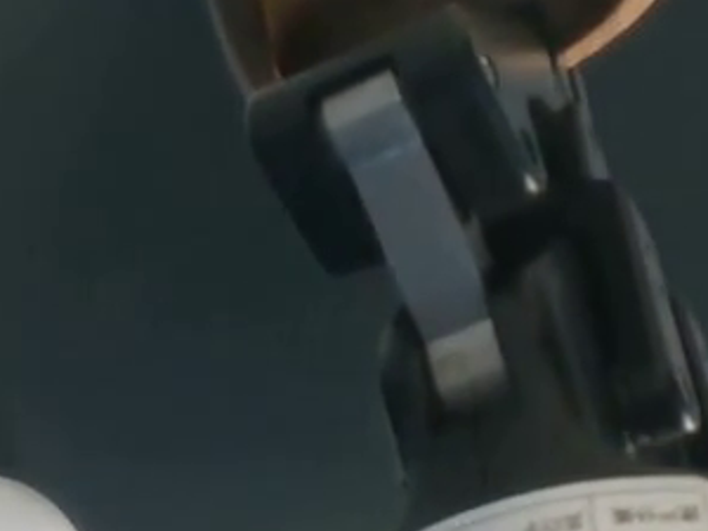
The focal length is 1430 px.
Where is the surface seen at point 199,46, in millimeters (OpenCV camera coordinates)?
(-114, -163, 1060)

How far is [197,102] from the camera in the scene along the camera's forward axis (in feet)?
3.462

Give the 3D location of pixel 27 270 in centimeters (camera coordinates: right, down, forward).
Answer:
(-22.5, 0.3, 98.3)

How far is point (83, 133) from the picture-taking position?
101.1 cm

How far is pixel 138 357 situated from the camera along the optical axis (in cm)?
101.8

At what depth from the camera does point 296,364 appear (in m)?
1.079

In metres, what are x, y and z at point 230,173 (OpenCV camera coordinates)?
(-0.092, -0.069, 1.063)

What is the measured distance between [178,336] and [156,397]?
4.7cm

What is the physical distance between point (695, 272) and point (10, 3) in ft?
2.117

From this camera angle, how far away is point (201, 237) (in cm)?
104.8

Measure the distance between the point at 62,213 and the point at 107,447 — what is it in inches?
6.56

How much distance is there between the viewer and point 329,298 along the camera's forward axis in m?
1.097

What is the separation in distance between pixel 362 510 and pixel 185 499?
147 millimetres

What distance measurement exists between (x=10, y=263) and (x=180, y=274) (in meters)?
0.124

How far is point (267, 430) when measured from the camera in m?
1.063

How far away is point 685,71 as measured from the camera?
51.20 inches

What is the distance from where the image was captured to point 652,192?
4.169 ft
